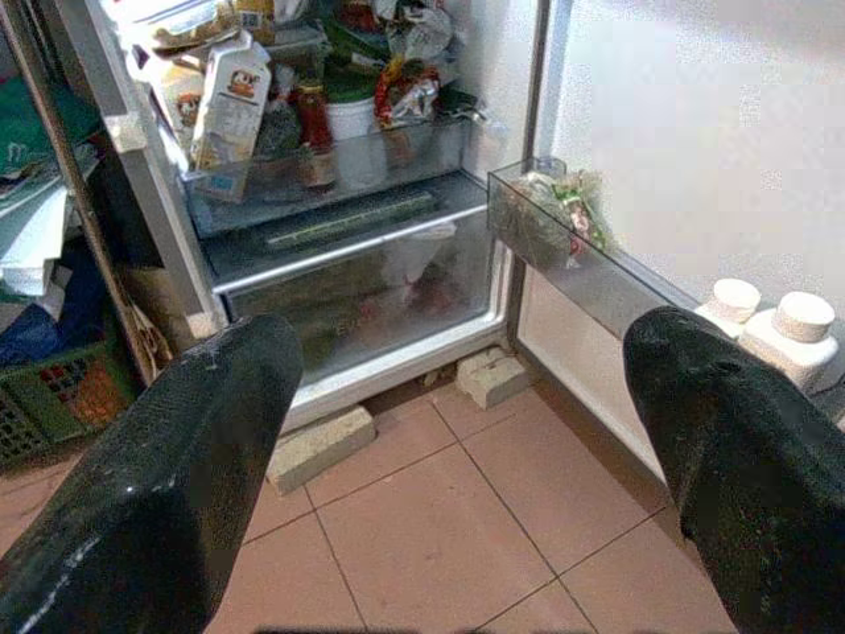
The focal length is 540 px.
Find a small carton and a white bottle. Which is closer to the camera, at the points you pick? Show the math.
Small carton: at (235, 89), depth ~ 67.4 cm
White bottle: at (734, 300), depth ~ 44.0 cm
Comparison: 44.0 < 67.4
Closer to the camera: white bottle
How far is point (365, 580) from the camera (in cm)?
77.5
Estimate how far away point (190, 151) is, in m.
0.705
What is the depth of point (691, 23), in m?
0.502
